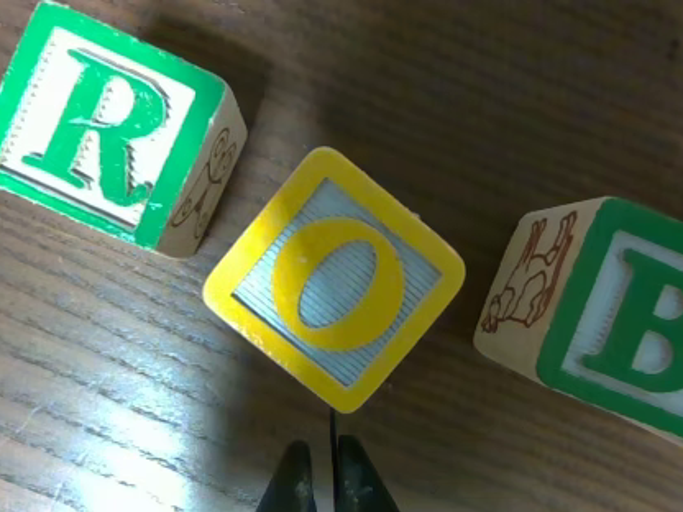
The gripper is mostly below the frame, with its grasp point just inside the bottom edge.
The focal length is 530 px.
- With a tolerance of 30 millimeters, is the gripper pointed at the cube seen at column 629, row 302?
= no
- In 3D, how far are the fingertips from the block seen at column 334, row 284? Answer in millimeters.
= 40
